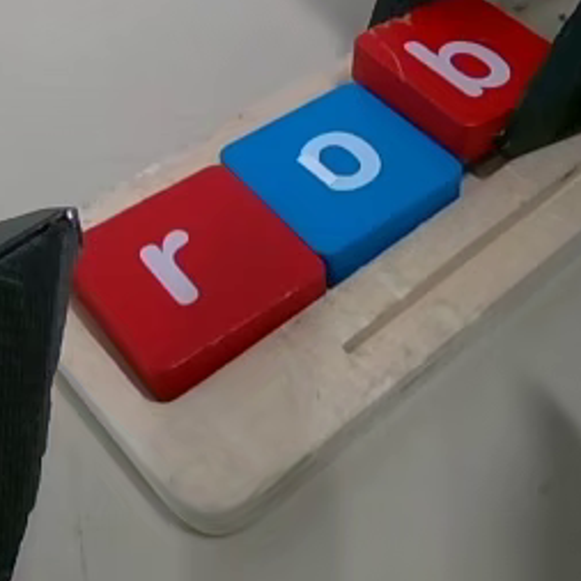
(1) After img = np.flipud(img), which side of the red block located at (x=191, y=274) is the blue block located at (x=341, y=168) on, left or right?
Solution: right
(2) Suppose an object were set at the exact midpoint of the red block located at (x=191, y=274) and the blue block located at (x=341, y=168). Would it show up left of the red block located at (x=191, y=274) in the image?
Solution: no
